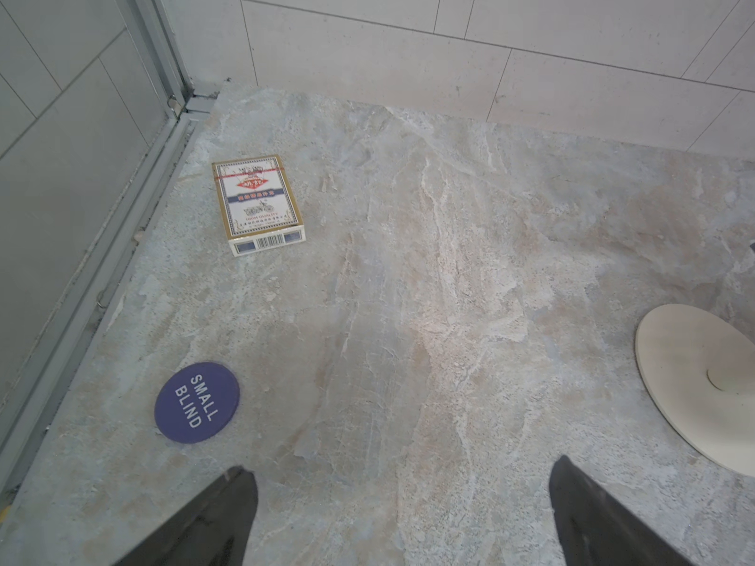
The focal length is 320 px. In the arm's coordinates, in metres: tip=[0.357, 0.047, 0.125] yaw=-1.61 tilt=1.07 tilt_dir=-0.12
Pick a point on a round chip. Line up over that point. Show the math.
Round chip: at (196, 402)
Where the gripper would land: (376, 500)
Error right in the picture ~ -0.114 m
Error up in the picture ~ 0.049 m
Picture right, in the arm's axes = (cos(yaw), sin(yaw)) = (cos(-1.61), sin(-1.61)) = (-0.039, -0.999)
Picture up, in the arm's axes = (-sin(yaw), cos(yaw)) = (0.999, -0.039)
Move = error right * picture right + error up * picture up = -0.114 * (-0.039, -0.999) + 0.049 * (0.999, -0.039) = (0.053, 0.112) m
New position = tip + move = (0.357, 0.047) + (0.053, 0.112) = (0.410, 0.159) m
Length of the move = sqrt(0.053**2 + 0.112**2) = 0.124 m
Lined up before the move (within 0.02 m)? 0.124 >= 0.02, so no
